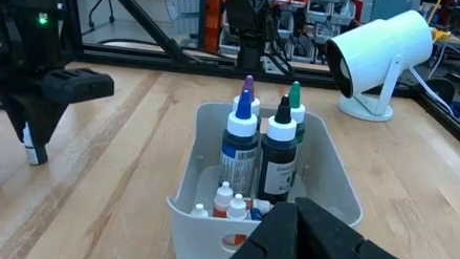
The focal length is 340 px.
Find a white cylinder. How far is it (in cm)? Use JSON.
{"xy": [360, 50], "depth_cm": 54.2}
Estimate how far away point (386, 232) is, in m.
0.354
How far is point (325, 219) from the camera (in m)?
0.087
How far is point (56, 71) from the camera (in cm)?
30.9
